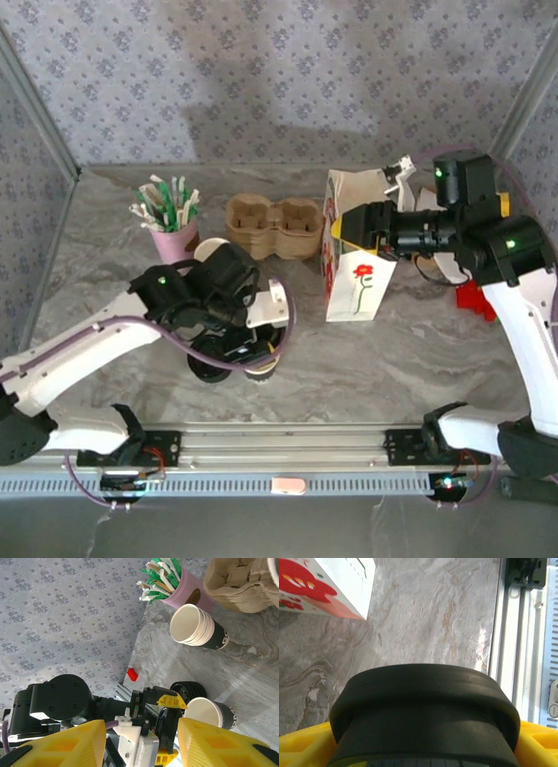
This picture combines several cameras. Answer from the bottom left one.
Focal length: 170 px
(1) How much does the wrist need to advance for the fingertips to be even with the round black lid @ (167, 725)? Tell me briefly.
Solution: Something like 0.129 m.
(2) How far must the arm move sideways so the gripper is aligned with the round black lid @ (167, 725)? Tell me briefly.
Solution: From here, 0.042 m to the right.
